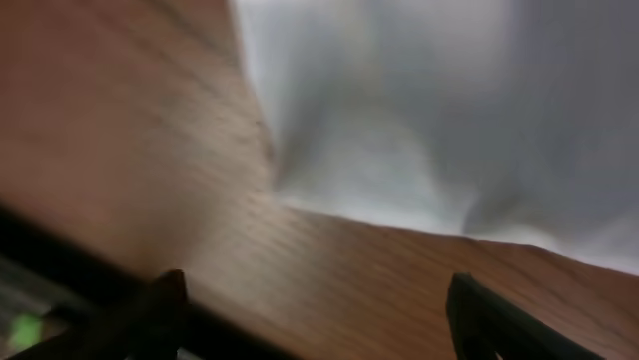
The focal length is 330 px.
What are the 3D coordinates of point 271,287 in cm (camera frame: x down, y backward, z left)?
(5.2, -15.4, 2.2)

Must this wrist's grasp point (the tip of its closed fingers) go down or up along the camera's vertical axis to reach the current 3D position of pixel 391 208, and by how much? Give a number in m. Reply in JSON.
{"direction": "up", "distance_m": 0.023}

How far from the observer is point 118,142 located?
0.134 m

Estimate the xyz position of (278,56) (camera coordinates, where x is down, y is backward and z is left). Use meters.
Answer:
(-0.042, -0.111, 0.013)

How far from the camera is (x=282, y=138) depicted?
0.123 metres

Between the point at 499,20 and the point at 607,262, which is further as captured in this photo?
the point at 607,262

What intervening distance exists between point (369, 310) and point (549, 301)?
76 mm

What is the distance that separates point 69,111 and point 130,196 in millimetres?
42

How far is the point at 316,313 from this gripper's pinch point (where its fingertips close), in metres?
0.069

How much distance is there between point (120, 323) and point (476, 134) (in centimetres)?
11.5

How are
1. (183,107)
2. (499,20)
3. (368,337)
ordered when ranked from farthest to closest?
1. (368,337)
2. (183,107)
3. (499,20)

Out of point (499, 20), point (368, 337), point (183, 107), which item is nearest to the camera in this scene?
point (499, 20)

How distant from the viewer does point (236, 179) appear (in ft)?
0.436

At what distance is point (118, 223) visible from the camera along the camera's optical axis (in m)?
0.152

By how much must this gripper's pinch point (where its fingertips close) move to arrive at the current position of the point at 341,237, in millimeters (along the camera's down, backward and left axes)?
(-10, -42, -11)

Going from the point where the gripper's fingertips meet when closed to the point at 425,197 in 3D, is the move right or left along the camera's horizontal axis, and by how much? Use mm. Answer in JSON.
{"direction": "right", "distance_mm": 42}

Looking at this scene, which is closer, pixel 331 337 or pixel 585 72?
pixel 585 72

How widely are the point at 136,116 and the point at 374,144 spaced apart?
0.094m

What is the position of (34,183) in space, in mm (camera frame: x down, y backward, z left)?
(2, -150, 132)

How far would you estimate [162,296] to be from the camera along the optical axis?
80mm

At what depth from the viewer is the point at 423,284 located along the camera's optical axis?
0.141 meters

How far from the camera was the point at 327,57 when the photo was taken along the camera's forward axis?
0.109m

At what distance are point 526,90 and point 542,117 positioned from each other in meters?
0.011

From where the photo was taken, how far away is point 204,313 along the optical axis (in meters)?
0.169

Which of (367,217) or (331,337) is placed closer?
(367,217)

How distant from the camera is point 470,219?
0.125 m

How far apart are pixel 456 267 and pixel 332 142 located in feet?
0.243
